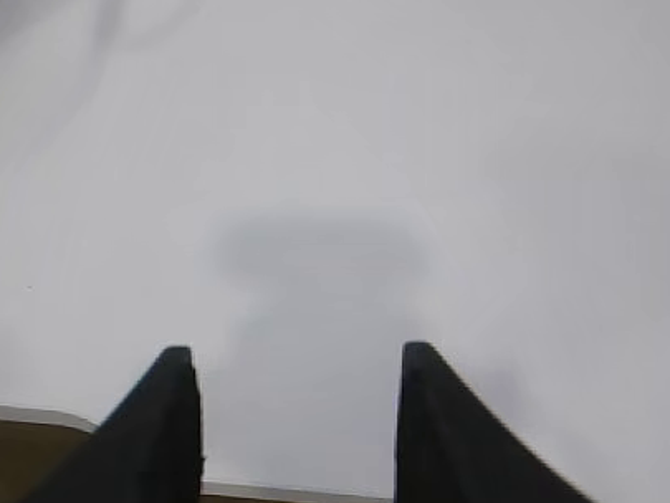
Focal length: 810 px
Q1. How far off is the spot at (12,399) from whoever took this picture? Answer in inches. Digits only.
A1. 14.3

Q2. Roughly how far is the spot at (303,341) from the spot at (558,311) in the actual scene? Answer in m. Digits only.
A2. 0.131

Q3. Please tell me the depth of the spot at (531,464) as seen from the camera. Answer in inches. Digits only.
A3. 3.5

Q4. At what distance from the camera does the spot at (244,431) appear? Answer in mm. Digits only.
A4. 365

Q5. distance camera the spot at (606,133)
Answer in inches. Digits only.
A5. 19.3

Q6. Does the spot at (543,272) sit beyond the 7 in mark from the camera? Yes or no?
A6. Yes.

